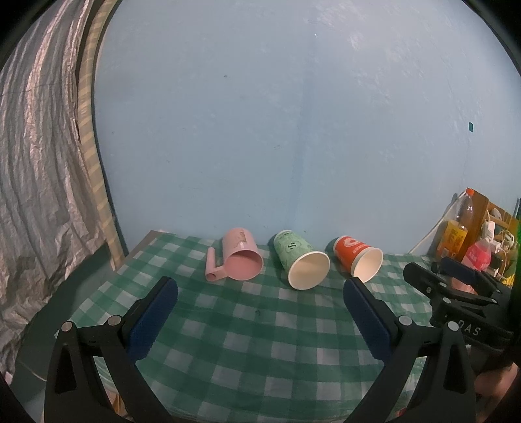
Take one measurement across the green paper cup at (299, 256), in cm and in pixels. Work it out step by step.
Actual size: about 7.1 cm
Endpoints: (287, 275), (309, 243)
Apparent size = sqrt((309 - 287)^2 + (275 - 243)^2) = 39 px
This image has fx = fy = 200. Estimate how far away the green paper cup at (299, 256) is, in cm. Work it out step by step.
Distance = focal length * actual size / apparent size = 200 * 7.1 / 39 = 36.4 cm
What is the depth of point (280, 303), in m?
0.33
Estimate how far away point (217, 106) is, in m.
0.34
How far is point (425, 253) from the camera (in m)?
0.49
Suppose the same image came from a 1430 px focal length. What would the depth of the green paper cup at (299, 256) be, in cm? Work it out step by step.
Distance = focal length * actual size / apparent size = 1430 * 7.1 / 39 = 260.3 cm
